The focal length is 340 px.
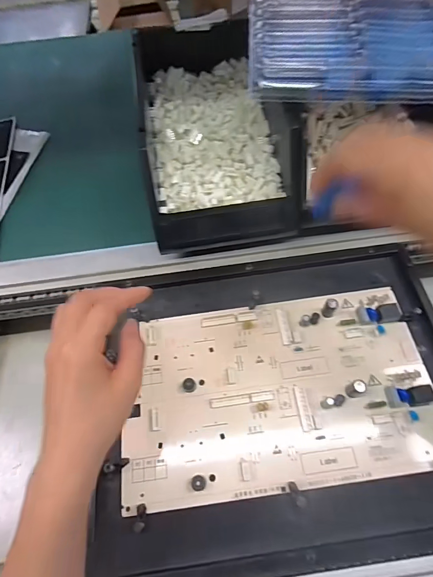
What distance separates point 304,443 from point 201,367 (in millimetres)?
117

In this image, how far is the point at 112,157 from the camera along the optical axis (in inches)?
19.76

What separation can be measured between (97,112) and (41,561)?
1.772 feet

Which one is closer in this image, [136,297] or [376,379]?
[136,297]

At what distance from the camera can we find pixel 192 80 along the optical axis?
43.6cm

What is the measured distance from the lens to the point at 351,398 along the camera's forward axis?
0.321 m

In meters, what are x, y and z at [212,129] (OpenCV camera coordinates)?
(-0.005, -0.193, 0.416)

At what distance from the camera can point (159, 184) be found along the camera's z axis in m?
0.375

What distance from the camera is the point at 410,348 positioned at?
0.342m

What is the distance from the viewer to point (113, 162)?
0.500 meters

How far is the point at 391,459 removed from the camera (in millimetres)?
295

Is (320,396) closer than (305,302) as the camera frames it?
Yes

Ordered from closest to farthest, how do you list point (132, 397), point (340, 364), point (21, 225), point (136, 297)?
point (132, 397) → point (136, 297) → point (340, 364) → point (21, 225)

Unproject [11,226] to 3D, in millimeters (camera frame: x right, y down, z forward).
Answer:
(-259, -78, 432)

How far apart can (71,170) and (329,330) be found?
0.404m

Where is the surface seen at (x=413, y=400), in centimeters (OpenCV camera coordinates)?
(17.5, 10.0, 30.5)

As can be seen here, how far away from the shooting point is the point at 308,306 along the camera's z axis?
36.3 cm

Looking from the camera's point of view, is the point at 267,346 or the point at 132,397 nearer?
the point at 132,397

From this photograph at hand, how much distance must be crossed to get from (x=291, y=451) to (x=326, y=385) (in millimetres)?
68

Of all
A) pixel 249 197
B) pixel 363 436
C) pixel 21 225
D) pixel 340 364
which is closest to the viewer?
pixel 363 436

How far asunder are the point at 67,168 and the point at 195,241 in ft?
0.793

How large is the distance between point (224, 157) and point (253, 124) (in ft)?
0.173

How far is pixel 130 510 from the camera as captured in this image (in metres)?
0.288
